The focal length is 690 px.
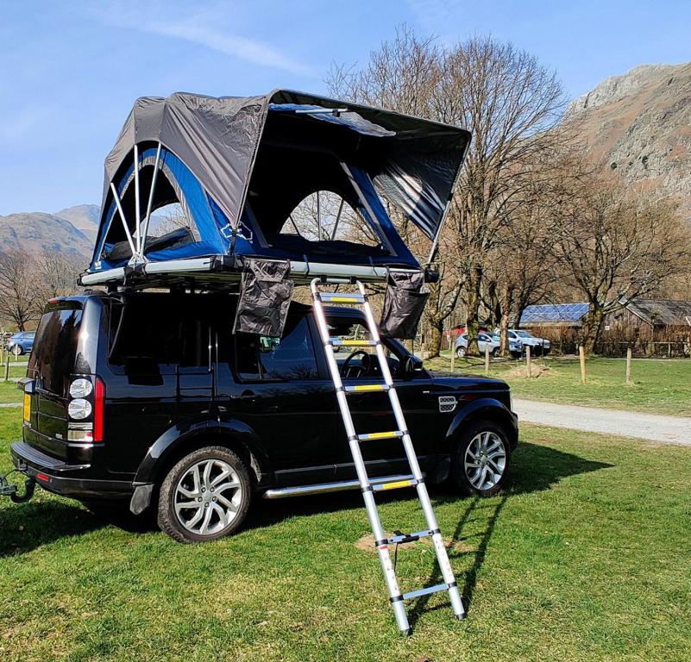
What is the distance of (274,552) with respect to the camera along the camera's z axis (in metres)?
5.19

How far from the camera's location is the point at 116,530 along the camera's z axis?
5.77m

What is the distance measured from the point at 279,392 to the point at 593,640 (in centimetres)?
307

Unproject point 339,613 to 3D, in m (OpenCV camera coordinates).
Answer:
(-0.04, 1.69, 4.15)

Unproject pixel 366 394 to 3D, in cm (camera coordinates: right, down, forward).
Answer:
(19, 58, 636)

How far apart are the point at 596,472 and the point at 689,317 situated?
55506 millimetres

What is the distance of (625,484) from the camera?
25.3 ft

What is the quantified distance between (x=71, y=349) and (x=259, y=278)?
168cm

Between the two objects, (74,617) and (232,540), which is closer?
(74,617)

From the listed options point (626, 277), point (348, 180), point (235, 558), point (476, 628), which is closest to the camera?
point (476, 628)

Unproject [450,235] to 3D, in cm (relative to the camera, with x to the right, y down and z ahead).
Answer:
(455, -412, 2989)

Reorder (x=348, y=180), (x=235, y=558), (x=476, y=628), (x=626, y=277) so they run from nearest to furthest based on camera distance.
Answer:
(x=476, y=628)
(x=235, y=558)
(x=348, y=180)
(x=626, y=277)

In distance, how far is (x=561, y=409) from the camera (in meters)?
15.4

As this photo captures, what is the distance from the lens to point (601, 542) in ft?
18.1

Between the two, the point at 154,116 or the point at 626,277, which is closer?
the point at 154,116

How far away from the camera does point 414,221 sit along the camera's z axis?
679 cm

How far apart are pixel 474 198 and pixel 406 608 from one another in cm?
2727

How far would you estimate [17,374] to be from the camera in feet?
84.7

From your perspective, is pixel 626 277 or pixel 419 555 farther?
pixel 626 277

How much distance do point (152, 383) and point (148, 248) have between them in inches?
52.7

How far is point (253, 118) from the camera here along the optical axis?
5023 millimetres

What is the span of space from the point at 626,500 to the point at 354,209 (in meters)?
4.01

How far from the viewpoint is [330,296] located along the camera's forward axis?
5.05 m
